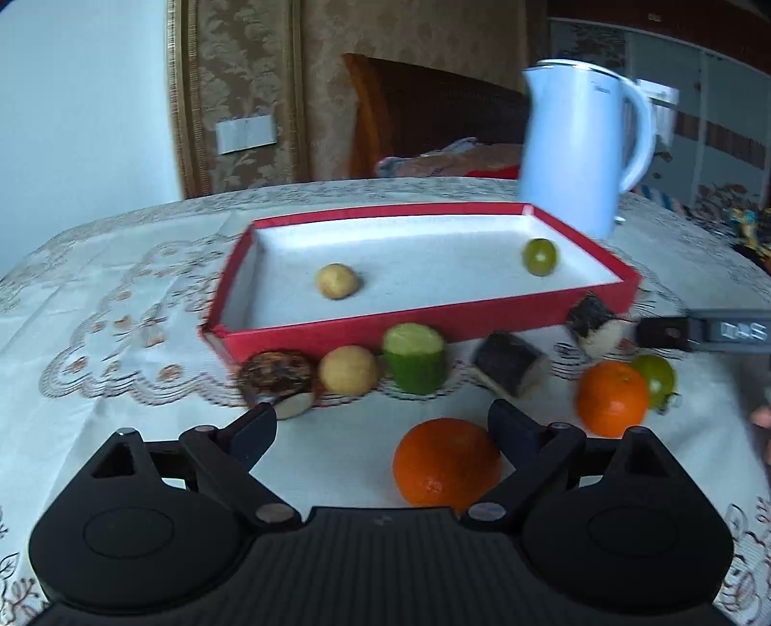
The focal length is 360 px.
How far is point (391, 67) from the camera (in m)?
1.148
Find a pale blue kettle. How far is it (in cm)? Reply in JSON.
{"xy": [574, 175], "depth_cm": 38.3}
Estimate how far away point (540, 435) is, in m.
0.097
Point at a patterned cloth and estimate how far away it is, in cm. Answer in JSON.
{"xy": [102, 348], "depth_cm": 22.6}
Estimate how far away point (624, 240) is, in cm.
41.3
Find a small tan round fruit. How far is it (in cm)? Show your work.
Pixel: (349, 368)
Opposite edges: (318, 370), (378, 370)
Apparent size = 378 - 318 = 60 px
True size: about 3.2 cm
Depth = focal length * true size / apparent size = 360 * 3.2 / 60 = 19.2 cm
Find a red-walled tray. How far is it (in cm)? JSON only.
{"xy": [445, 268], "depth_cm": 31.9}
